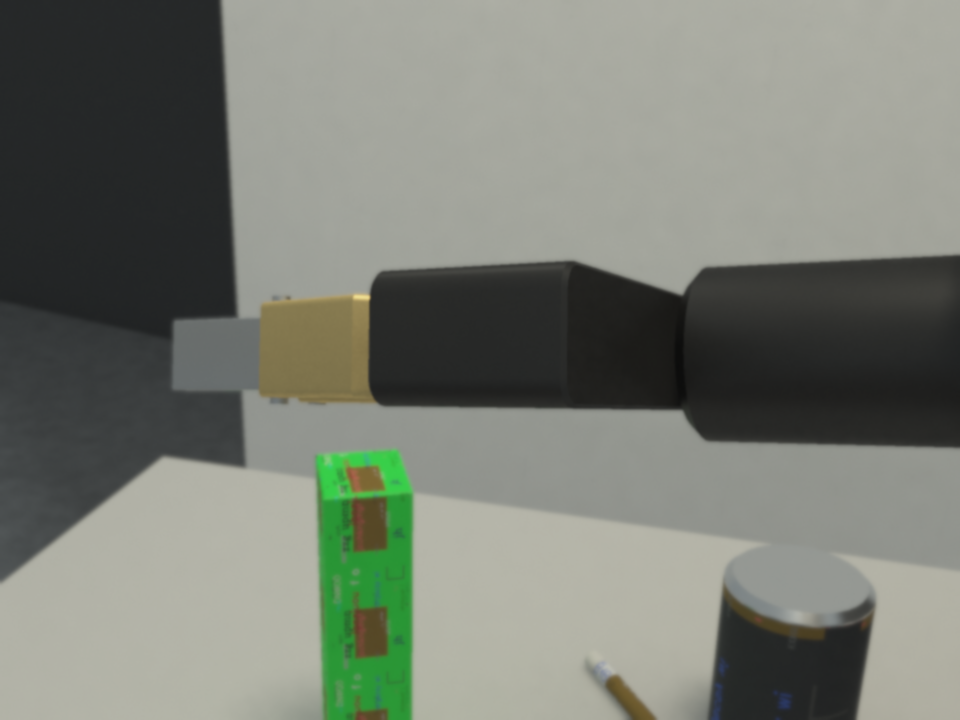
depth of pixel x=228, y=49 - 97.6 centimetres
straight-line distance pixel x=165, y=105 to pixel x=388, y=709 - 352.1 centimetres
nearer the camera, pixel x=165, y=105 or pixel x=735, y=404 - Pixel x=735, y=404
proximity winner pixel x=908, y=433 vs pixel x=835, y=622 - Pixel x=908, y=433
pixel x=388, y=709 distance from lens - 52.8 centimetres
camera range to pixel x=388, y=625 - 51.2 centimetres
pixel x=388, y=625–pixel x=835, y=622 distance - 21.0 centimetres
